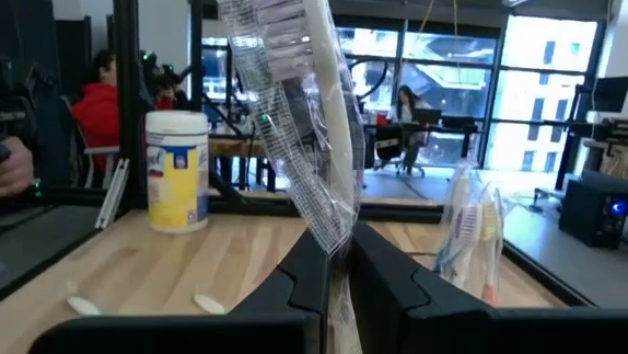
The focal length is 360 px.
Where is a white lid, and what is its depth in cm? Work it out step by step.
Pixel: (166, 122)
Opposite edges: (146, 122), (207, 122)
Span in the image = 207 - 146 = 61 px
Physical span ~ 10.0 cm
Depth = focal length * physical span / span in the image = 360 * 10.0 / 61 = 59.0 cm
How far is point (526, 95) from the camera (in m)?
4.672
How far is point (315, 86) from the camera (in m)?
0.087
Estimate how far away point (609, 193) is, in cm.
273.3
